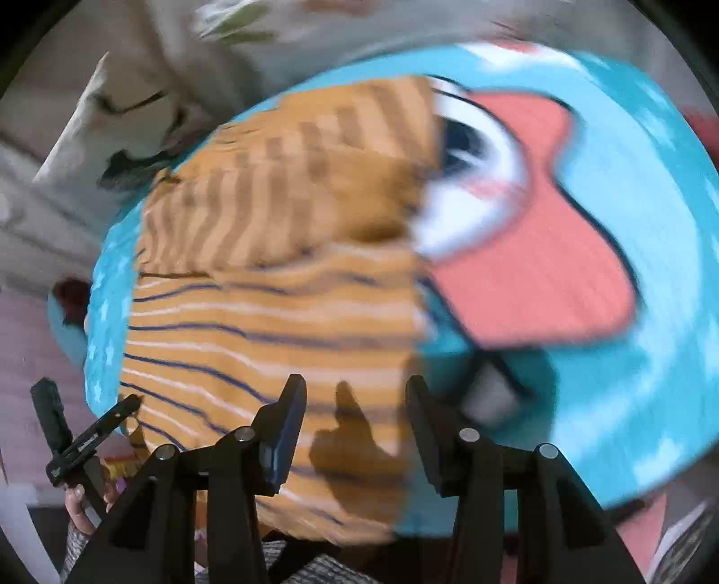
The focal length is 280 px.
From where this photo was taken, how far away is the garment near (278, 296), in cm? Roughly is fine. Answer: ~20 cm
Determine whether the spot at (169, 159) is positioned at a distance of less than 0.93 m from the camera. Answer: Yes
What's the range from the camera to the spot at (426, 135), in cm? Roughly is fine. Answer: ~20 cm
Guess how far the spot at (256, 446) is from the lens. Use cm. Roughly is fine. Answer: ~7 cm
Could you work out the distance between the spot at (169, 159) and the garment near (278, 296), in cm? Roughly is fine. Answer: ~45 cm
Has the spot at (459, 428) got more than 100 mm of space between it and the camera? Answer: No
